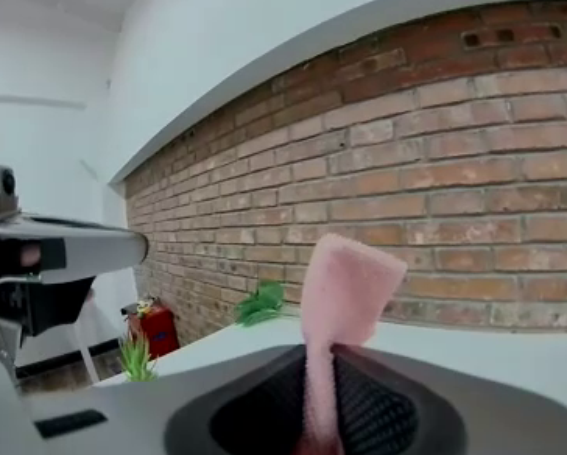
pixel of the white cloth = not in view
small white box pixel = not in the image
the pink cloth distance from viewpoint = 107 millimetres
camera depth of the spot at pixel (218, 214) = 902 millimetres
